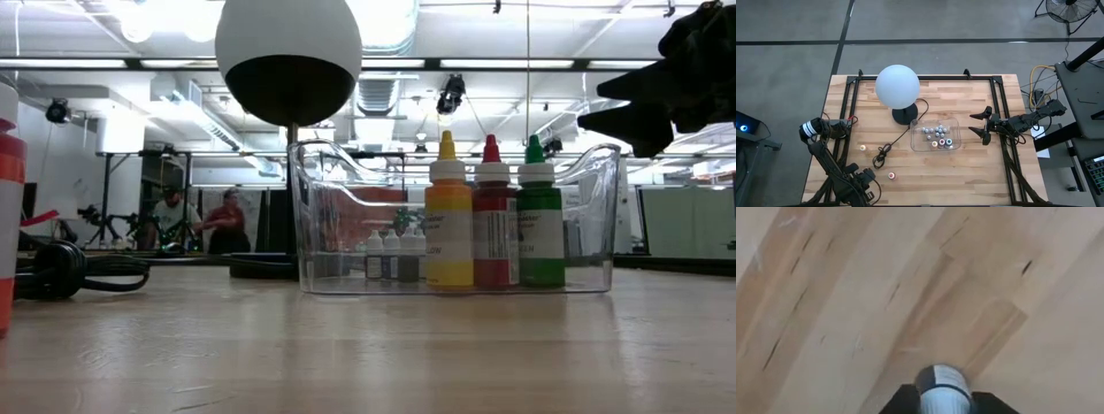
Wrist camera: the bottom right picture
estimated depth of the point at (800,290): 144 mm
the point at (872,379) z-depth: 151 mm
the point at (1033,242) range from camera: 134 mm
point-to-point distance the point at (744,291)–the point at (768,311): 12 mm
depth of the point at (768,311): 147 mm
the point at (744,291) depth: 146 mm
